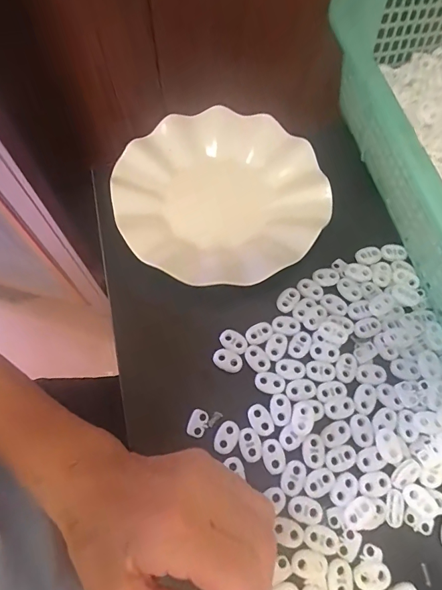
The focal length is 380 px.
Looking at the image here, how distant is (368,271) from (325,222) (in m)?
0.06

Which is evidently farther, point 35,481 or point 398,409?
point 398,409

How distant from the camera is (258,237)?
34.4 cm

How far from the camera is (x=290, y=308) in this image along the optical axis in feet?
1.02

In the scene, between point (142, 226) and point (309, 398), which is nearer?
point (309, 398)

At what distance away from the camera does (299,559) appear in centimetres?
24.2

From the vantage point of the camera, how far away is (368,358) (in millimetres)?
296

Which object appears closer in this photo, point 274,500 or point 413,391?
point 274,500

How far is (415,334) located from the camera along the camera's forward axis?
0.982 feet

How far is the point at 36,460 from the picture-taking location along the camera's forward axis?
0.22 meters

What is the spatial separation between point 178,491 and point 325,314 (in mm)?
175

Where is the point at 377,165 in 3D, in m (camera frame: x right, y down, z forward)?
(0.140, -0.116, 0.342)

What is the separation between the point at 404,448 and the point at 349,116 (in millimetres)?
296

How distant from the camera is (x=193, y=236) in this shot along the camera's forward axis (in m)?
0.34

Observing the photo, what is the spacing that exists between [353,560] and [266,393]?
115mm

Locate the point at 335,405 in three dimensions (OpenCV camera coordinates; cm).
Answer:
(8.4, 8.1, 28.0)

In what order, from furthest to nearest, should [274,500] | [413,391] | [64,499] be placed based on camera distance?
[413,391] > [274,500] > [64,499]

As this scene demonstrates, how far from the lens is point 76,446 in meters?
0.24

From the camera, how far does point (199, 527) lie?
186 mm

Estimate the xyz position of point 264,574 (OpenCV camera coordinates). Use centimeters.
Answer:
(2.1, 13.8, 18.9)

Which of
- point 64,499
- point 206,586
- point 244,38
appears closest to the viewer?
point 206,586

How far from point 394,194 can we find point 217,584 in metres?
0.30

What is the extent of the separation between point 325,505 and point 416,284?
18.6cm
